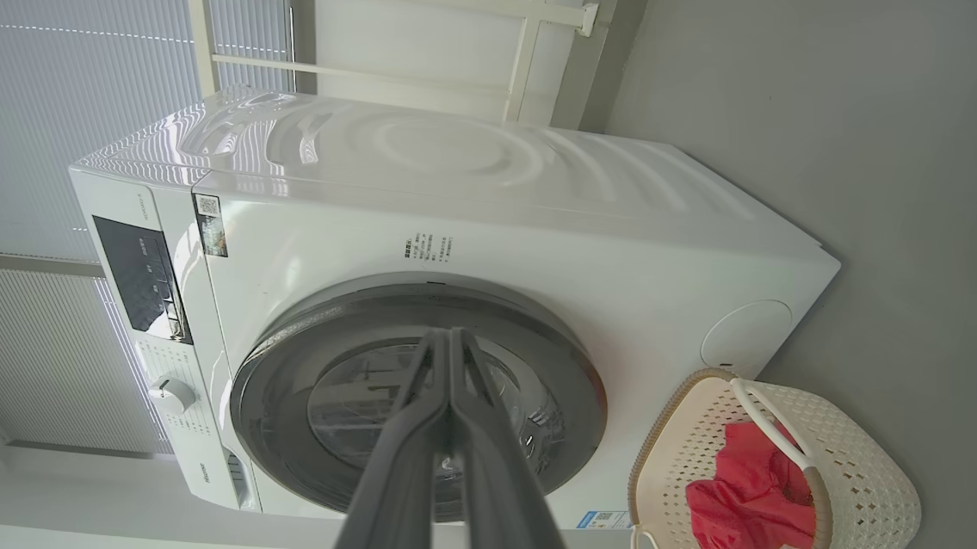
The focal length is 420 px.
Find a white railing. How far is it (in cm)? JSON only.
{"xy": [528, 8], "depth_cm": 101.8}
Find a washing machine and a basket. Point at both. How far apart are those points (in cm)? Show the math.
Washing machine: at (318, 225), depth ≈ 41.6 cm
Basket: at (862, 490), depth ≈ 31.6 cm
Offset in the image plane ≈ 50.2 cm
Depth offset = 41.6 - 31.6 = 10.0 cm
Distance = √(offset in the image plane² + depth offset²) = √(50.2² + 10.0²) = 51.2 cm
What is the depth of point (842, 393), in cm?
43.6
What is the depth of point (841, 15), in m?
0.470
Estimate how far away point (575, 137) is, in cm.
71.5
